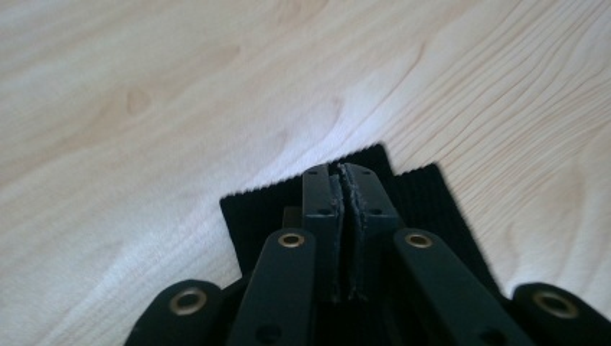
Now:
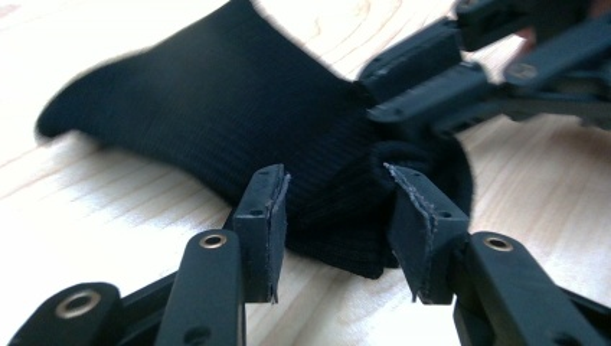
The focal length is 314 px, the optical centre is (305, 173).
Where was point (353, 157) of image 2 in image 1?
moved
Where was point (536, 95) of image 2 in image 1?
moved
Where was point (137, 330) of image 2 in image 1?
on the gripper
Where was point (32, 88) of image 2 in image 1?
out of view
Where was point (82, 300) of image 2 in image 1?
on the gripper
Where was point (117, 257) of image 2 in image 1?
out of view
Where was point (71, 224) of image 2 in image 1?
out of view
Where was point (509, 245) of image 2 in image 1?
on the gripper
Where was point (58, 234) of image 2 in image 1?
out of view
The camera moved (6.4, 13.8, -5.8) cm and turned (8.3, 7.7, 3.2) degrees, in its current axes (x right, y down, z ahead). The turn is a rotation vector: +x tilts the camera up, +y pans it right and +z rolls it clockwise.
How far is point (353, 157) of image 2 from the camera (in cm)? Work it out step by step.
Same point in image 1: it moved, so can't triangulate
Depth by eye ≈ 10.0 cm
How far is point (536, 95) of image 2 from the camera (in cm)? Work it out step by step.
Same point in image 1: it moved, so can't triangulate
Depth by eye ≈ 9.0 cm
